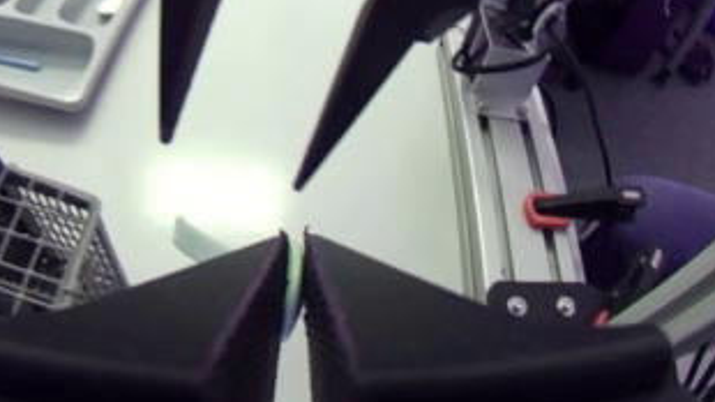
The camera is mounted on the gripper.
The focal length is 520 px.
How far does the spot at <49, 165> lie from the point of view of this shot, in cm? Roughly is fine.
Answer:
about 38 cm
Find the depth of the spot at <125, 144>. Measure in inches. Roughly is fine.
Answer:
about 16 in
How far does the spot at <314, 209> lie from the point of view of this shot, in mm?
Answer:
about 410 mm
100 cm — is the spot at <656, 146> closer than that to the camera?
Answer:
no
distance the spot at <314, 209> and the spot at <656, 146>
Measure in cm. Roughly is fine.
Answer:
about 163 cm
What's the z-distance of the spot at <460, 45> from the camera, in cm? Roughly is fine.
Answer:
about 47 cm
